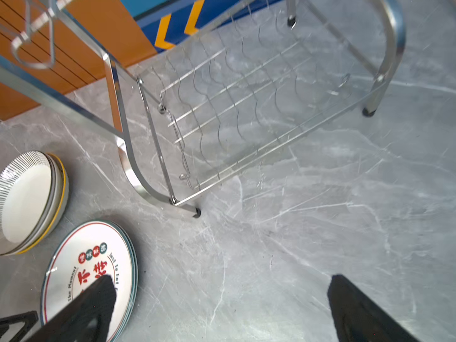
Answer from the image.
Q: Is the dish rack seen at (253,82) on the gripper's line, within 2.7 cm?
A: Nope.
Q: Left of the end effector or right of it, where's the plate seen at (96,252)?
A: left
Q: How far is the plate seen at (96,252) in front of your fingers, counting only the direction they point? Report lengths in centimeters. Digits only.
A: 21.6
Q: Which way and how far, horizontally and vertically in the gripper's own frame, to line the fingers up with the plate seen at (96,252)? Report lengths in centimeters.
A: left 23.7 / down 21.6
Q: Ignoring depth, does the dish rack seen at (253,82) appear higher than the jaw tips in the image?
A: Yep.
